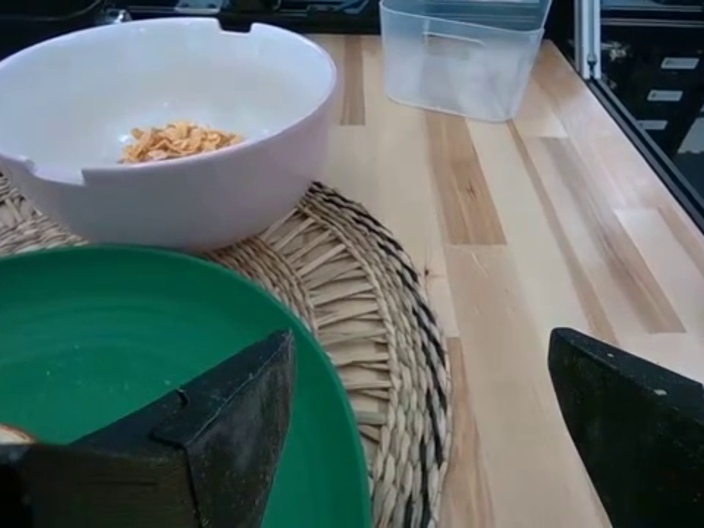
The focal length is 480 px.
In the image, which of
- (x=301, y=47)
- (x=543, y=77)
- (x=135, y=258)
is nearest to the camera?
(x=135, y=258)

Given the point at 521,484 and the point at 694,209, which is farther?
the point at 694,209

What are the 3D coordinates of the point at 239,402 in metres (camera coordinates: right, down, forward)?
(-0.017, 0.021, 0.074)

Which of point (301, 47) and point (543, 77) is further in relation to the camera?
point (543, 77)

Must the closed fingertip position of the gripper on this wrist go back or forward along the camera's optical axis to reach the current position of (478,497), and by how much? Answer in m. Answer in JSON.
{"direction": "forward", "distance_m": 0.087}

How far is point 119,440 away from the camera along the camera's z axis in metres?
0.061

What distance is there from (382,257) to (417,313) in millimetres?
47

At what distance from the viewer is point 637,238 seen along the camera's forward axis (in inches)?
12.27

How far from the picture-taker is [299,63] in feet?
1.000

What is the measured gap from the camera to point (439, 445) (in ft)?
0.677

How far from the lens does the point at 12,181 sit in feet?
0.732

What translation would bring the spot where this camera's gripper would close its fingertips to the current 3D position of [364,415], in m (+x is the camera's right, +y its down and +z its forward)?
(-0.011, 0.050, 0.109)

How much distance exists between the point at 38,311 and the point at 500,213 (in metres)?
0.278

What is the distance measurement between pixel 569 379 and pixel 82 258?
22.6 centimetres

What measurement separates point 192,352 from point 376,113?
0.288m

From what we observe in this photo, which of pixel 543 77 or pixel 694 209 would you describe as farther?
pixel 543 77

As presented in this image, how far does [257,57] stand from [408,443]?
0.262m

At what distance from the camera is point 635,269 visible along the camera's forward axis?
290 millimetres

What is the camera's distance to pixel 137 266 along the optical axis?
0.775ft

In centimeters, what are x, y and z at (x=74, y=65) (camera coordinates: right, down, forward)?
(-16.8, -12.1, 29.7)

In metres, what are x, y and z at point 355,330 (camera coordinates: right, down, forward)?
(0.002, 0.036, 0.255)

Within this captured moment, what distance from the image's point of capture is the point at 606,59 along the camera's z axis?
58.2cm

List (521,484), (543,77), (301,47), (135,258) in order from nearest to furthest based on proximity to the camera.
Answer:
(521,484) < (135,258) < (301,47) < (543,77)

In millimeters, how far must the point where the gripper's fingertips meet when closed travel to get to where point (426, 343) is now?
140

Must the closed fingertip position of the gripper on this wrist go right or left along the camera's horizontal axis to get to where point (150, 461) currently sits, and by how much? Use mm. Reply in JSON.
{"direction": "left", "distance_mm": 39}

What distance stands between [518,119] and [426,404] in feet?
1.009

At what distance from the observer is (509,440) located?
8.37 inches
